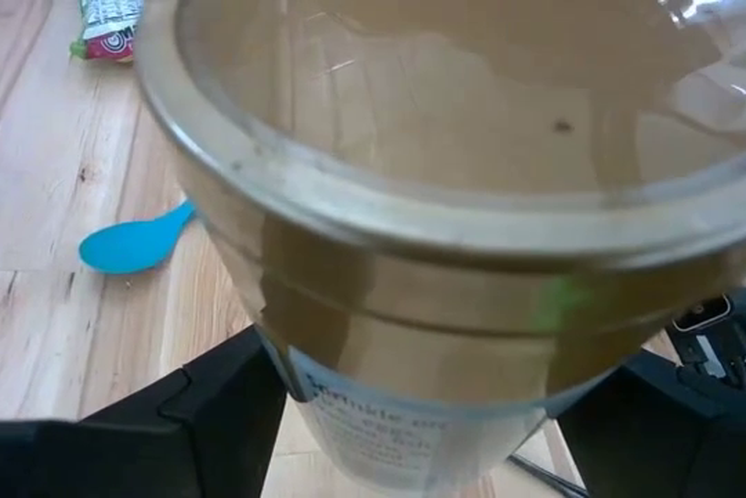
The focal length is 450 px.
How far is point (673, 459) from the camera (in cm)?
6.3
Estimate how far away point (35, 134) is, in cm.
28.5
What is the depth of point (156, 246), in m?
0.262
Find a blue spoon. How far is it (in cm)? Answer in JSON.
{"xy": [129, 248], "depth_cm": 25.2}
